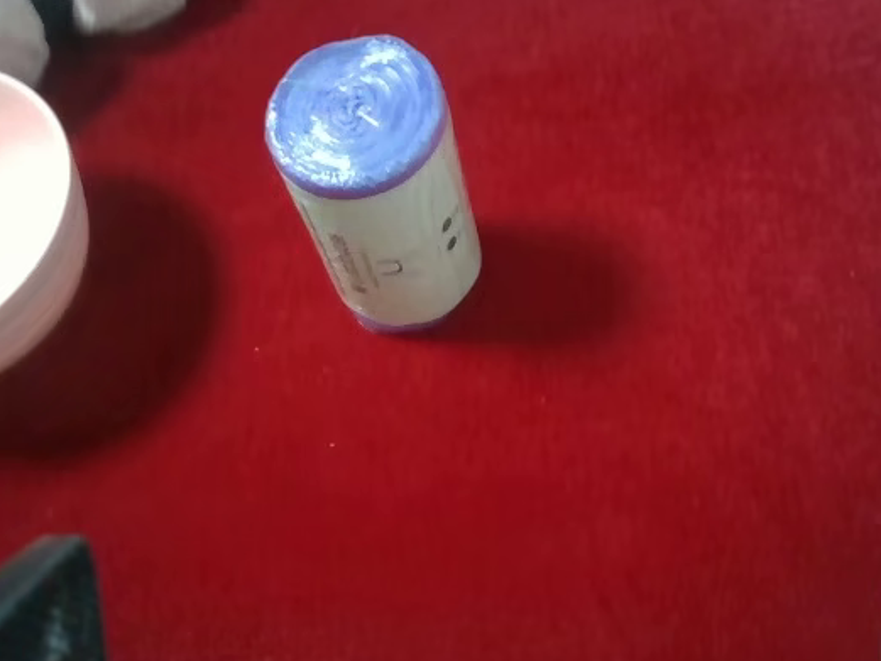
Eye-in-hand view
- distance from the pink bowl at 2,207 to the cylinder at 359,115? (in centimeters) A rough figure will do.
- 22 cm.
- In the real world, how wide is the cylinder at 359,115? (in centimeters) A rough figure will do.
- 6 cm.
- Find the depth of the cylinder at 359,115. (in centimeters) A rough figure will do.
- 35 cm.
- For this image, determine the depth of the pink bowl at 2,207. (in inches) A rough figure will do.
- 19 in.
